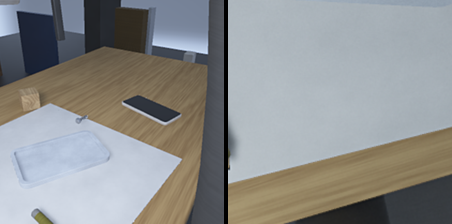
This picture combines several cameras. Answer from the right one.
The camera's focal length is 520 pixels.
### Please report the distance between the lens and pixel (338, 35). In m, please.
Around 0.334m.

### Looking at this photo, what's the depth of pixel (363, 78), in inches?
Around 14.2in.

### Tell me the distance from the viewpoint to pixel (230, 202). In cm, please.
Around 43.7cm.

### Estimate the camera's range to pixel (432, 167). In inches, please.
Around 17.1in.

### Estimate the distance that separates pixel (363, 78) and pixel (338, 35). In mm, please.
Around 40mm.

